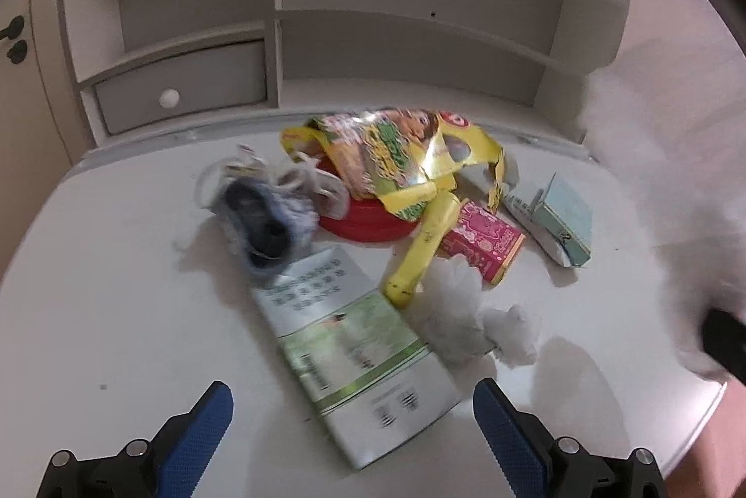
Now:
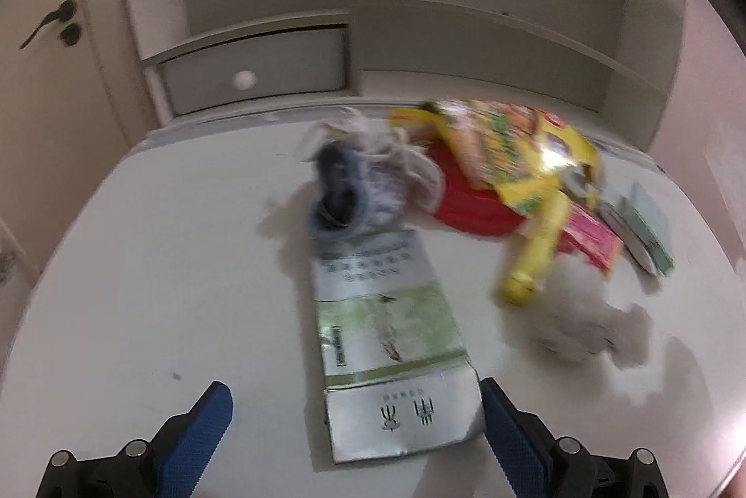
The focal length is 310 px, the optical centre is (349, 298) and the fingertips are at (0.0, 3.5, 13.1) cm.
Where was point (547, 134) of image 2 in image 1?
[446, 137]
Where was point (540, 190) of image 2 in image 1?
[430, 193]
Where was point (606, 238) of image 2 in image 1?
[505, 234]
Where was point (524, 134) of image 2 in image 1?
[417, 139]
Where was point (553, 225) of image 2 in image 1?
[439, 227]
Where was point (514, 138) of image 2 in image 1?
[403, 145]
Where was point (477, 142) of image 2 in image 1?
[360, 153]
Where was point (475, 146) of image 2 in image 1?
[357, 158]
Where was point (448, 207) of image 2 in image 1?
[342, 220]
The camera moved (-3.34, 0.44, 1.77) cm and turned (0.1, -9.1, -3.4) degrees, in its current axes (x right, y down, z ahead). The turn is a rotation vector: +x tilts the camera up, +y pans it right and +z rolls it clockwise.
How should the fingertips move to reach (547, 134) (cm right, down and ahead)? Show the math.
Match in image 1: (446, 137)
Lens distortion: too large to triangulate
Depth by eye ≈ 16.0 cm
Right of the camera ≈ 13.8 cm
Down from the camera ≈ -11.3 cm
From the fingertips = (right, down, depth) - fingertips = (13.8, -11.3, 16.0) - (0.0, 3.5, 13.1) = (13.8, -14.8, 2.9) cm
If I closed now, would that point be between the fingertips? no
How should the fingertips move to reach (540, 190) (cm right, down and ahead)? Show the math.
Match in image 1: (430, 193)
Lens distortion: too large to triangulate
Depth by eye ≈ 15.4 cm
Right of the camera ≈ 11.6 cm
Down from the camera ≈ -6.6 cm
From the fingertips = (right, down, depth) - fingertips = (11.6, -6.6, 15.4) - (0.0, 3.5, 13.1) = (11.6, -10.1, 2.3) cm
If I closed now, would that point be between the fingertips? no
